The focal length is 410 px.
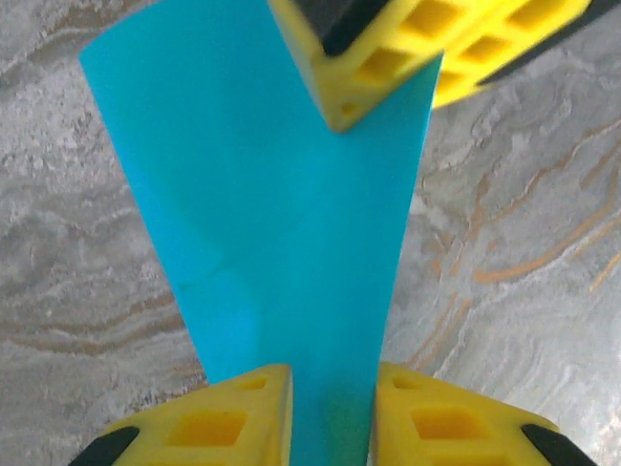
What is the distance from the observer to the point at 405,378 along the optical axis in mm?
80

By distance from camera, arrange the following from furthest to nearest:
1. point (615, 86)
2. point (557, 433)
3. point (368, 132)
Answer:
point (615, 86) → point (368, 132) → point (557, 433)

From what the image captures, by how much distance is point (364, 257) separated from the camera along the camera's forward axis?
0.323 feet

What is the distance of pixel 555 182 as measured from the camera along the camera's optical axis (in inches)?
4.46

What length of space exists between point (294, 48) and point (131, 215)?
0.083m

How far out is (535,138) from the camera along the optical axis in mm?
117

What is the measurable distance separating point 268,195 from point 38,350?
8.6 centimetres

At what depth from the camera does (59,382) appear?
0.402 ft

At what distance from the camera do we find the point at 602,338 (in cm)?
10.3

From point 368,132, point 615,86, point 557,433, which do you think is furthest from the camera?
point 615,86

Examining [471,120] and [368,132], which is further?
[471,120]

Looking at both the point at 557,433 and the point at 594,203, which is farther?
the point at 594,203

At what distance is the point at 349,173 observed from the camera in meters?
0.101

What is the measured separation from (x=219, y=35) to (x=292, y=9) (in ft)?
0.177

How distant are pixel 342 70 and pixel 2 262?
128 millimetres

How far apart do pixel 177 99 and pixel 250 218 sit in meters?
0.042

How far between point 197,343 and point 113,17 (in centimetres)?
12.2

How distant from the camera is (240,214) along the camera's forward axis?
0.116 meters

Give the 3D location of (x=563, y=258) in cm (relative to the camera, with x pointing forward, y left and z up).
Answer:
(10.9, -6.8, -0.7)

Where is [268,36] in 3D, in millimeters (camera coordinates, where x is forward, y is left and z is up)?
(110, 11, 53)

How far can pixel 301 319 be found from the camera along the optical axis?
0.106m

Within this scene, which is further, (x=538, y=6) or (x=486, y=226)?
(x=486, y=226)

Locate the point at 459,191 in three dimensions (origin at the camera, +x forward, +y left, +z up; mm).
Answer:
(117, -43, 12)
